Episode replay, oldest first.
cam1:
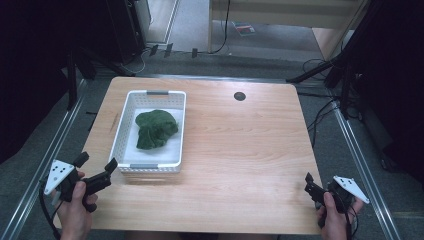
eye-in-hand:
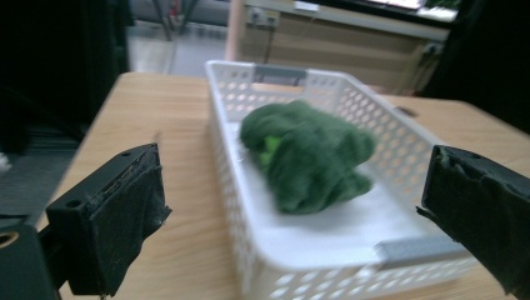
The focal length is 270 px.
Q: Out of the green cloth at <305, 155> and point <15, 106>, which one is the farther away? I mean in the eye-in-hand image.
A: point <15, 106>
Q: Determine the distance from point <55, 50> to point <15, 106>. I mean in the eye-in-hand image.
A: about 0.288 metres
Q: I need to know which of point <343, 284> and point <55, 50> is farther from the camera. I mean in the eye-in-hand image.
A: point <55, 50>
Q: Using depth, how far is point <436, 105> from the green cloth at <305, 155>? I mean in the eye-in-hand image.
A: about 0.554 metres
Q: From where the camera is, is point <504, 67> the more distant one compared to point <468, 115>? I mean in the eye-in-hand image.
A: yes
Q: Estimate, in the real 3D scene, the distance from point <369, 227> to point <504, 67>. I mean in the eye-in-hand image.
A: about 1.417 metres
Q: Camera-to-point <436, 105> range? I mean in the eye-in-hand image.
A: about 0.637 metres
